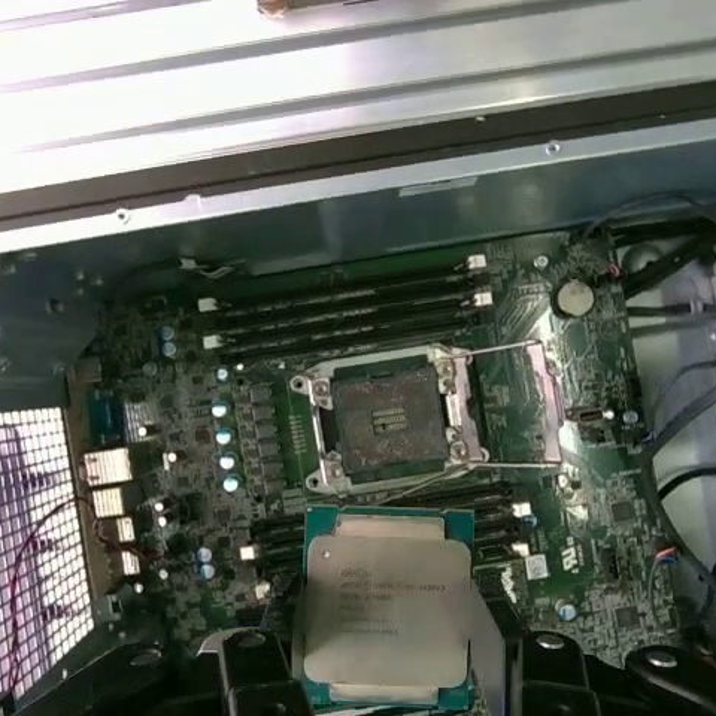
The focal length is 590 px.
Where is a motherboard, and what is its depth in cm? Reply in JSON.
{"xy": [460, 376], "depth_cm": 32.3}
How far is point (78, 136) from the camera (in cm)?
35.8
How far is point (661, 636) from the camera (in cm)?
32.9
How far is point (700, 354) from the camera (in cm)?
34.7
